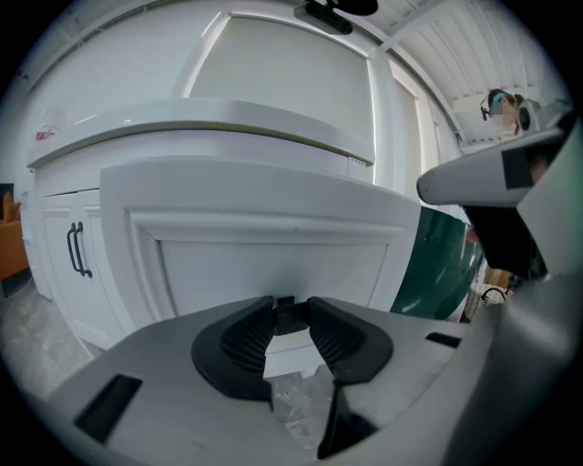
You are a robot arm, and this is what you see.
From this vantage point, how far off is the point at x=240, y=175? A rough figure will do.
Roughly 8 centimetres.
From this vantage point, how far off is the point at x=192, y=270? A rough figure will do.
Roughly 8 centimetres.
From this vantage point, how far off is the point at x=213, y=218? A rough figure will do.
Roughly 8 centimetres.
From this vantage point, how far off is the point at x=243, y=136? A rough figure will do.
Roughly 19 centimetres.
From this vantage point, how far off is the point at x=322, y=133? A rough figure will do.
Roughly 22 centimetres.
